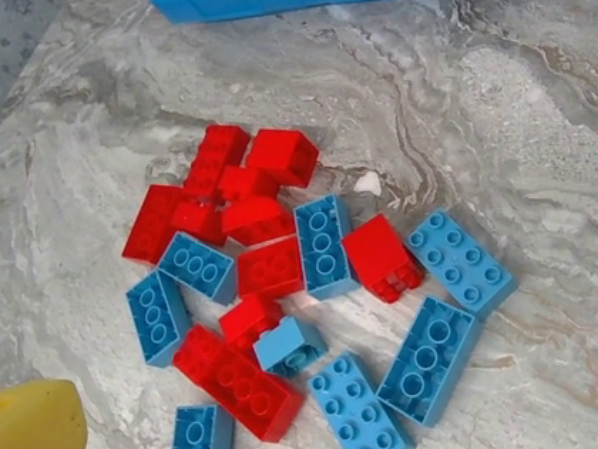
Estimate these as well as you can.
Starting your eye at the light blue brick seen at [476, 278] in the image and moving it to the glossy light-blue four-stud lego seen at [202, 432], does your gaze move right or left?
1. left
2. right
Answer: 1.
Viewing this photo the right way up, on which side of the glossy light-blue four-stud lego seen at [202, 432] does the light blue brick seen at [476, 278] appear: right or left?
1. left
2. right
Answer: 2.
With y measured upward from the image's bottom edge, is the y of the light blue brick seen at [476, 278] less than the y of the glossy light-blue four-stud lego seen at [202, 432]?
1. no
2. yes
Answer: 1.
